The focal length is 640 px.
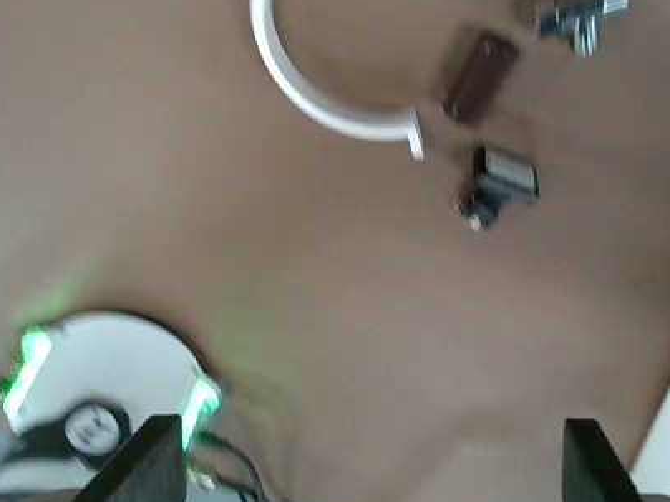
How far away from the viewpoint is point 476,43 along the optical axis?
41.8cm

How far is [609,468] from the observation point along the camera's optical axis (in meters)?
0.122

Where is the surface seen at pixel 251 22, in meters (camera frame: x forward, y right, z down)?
(0.430, -0.055, -0.153)

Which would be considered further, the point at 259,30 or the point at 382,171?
the point at 382,171

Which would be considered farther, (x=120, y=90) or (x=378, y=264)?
(x=378, y=264)

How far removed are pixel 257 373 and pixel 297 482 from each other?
20.2 cm

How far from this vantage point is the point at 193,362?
649 millimetres

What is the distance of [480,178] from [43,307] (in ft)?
1.388

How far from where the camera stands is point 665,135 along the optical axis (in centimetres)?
45.0

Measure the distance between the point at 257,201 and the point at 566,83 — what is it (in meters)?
0.255

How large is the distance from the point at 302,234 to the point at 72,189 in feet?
0.609

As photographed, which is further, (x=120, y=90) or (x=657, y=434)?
(x=657, y=434)

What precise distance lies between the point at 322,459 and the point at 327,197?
37.2 cm

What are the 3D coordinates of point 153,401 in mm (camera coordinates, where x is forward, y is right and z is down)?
(600, -158, 132)

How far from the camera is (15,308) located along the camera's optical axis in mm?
636

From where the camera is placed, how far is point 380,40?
1.406 ft

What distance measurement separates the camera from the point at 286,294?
59.3 cm

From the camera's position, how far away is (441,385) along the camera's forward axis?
2.159 feet

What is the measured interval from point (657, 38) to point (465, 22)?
0.132 meters

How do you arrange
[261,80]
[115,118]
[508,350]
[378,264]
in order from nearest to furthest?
[261,80]
[115,118]
[378,264]
[508,350]

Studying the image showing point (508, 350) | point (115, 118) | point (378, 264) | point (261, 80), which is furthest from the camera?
point (508, 350)

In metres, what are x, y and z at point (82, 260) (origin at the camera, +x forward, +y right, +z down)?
(0.589, -0.218, 0.008)

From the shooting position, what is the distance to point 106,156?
514 mm
